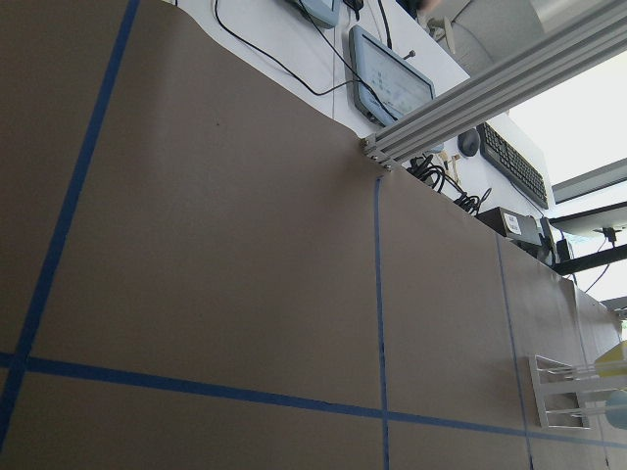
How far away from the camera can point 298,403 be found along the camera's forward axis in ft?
1.548

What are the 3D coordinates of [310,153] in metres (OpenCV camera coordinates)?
(-0.005, -0.114, 0.612)

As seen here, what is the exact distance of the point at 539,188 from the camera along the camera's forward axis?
5.126ft

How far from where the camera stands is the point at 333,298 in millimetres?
558

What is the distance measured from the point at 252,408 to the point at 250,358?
0.046m

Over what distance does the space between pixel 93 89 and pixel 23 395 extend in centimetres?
26.8

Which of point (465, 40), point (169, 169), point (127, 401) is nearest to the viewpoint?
point (127, 401)

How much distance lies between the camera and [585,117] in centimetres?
245.4

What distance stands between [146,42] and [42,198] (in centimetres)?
21.3

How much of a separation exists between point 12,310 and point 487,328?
725 millimetres

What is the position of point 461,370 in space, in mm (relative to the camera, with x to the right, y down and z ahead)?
(230, 207, 709)

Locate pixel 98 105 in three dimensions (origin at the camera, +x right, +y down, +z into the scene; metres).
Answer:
(-0.198, -0.122, 0.418)

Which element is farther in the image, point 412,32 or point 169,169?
point 412,32

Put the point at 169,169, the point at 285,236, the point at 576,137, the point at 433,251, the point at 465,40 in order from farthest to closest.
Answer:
the point at 576,137 > the point at 465,40 > the point at 433,251 > the point at 285,236 > the point at 169,169

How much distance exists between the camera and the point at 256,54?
76.2cm

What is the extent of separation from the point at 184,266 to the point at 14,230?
0.140m

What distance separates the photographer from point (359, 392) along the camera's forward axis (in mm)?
539

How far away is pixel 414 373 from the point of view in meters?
0.624

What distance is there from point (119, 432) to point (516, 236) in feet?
3.445

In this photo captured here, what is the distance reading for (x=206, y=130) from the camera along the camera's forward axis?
0.498 meters

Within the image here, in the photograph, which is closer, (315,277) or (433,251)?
(315,277)

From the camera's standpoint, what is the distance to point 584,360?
1.111 m

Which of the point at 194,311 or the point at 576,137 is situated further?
the point at 576,137
